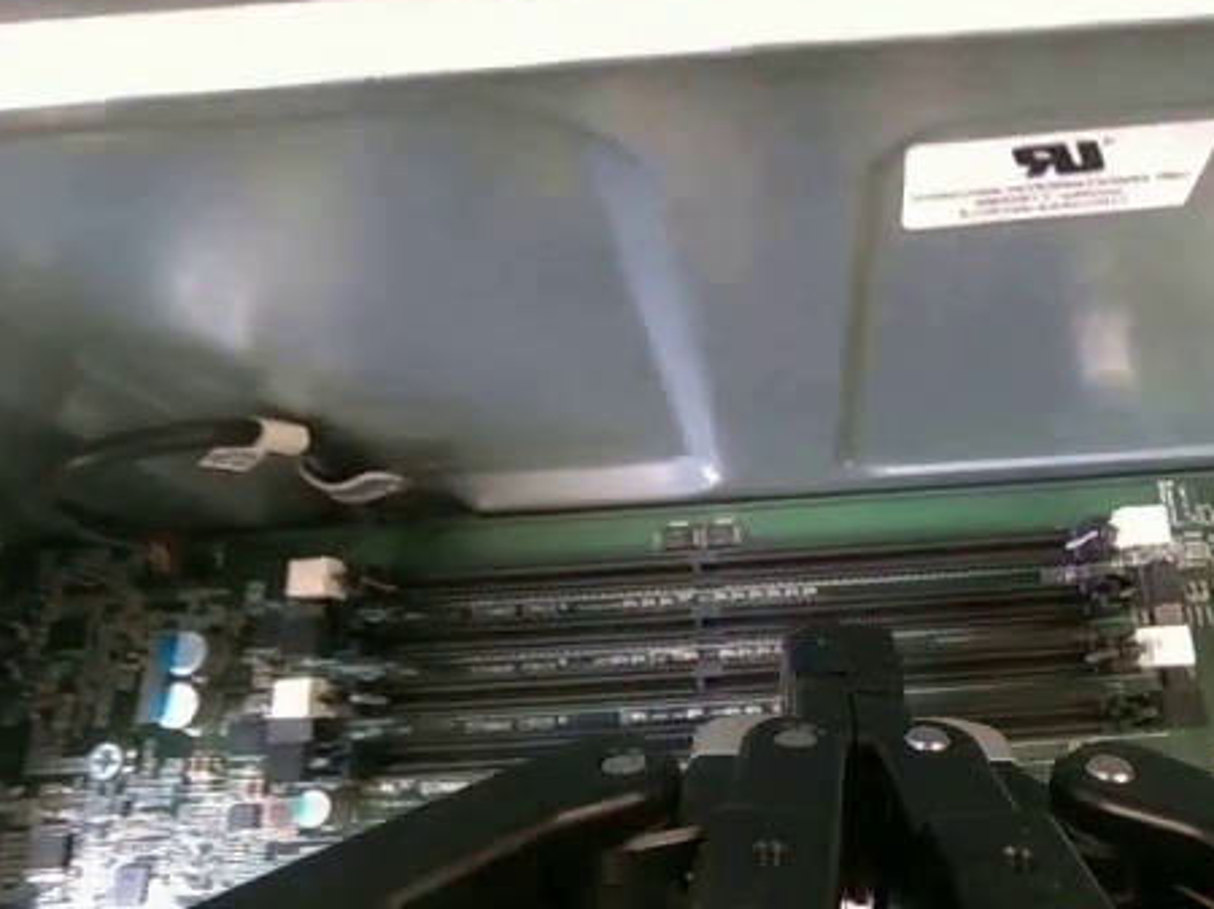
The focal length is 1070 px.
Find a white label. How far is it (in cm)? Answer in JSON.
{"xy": [1139, 165], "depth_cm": 10.5}
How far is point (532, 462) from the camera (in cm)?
19.3
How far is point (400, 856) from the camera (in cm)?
8.9
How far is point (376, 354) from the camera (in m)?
0.146
